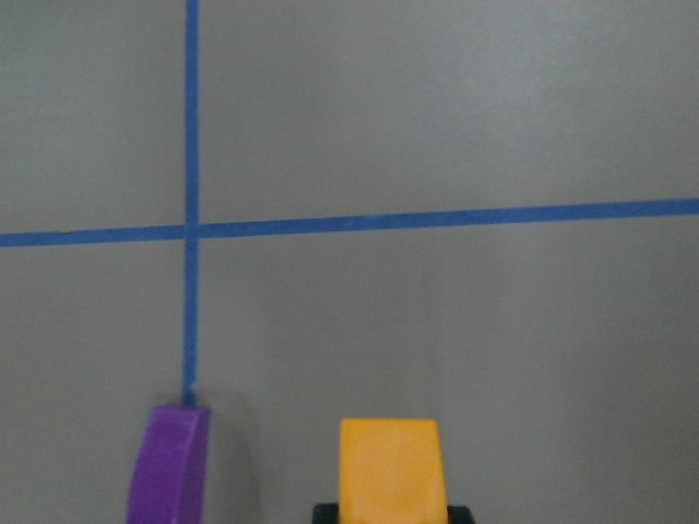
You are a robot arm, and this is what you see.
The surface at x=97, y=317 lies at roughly 34.7 cm from the camera.
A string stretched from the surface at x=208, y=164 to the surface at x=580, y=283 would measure 25.5 cm.
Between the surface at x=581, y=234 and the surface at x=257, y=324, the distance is 21.2 cm.
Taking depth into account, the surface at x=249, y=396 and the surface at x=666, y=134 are 30.8 cm apart.
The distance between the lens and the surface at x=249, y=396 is 32.6 cm.
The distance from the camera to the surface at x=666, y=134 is 31.0 cm.
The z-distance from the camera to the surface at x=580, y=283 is 30.6 cm.
